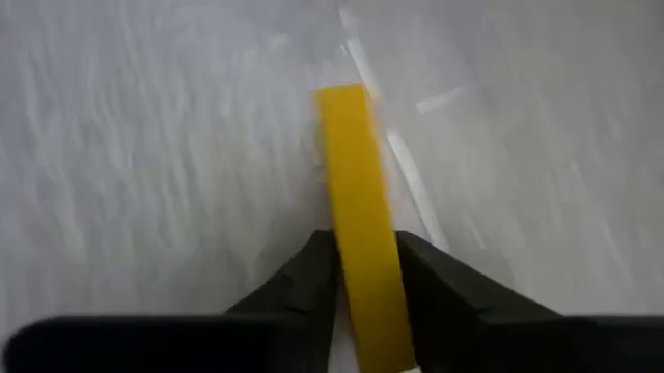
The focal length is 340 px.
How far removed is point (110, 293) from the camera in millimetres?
104

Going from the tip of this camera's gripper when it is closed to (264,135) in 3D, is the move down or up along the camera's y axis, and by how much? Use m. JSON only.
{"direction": "up", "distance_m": 0.036}

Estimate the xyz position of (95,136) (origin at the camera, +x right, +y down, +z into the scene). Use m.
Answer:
(-0.078, -0.017, 0.111)

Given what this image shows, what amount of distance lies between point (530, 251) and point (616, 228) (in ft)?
0.096

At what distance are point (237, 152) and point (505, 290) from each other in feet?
0.277

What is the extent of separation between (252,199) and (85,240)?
55 mm

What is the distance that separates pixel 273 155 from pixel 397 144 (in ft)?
0.133

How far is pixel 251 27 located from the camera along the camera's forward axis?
0.115m

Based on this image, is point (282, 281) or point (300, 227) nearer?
point (282, 281)

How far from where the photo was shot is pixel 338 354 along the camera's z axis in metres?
0.101

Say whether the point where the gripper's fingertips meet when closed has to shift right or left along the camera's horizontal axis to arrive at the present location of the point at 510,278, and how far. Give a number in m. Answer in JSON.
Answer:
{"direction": "right", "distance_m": 0.046}

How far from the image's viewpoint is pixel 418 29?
0.376 ft

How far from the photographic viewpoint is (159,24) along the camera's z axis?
0.379 feet

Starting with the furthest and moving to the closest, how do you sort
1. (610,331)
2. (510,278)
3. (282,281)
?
(510,278), (282,281), (610,331)

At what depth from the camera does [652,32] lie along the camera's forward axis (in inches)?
4.49

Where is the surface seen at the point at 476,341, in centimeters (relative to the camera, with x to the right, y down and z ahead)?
(2.6, 2.7, 5.8)

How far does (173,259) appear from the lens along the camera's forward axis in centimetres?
10.5

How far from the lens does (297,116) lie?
0.363 ft

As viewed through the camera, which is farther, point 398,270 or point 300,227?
point 300,227

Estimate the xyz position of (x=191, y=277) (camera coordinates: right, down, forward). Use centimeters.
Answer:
(-4.3, 2.8, 10.4)

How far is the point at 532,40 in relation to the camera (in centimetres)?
11.4

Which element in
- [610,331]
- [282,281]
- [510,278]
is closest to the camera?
[610,331]

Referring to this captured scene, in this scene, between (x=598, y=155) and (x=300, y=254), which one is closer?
(x=300, y=254)

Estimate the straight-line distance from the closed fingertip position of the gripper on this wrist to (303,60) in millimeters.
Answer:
64

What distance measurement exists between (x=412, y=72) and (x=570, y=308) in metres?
0.090

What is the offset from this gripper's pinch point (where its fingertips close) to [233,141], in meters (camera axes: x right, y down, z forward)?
(-0.042, -0.033, 0.001)

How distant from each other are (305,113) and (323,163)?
0.018 meters
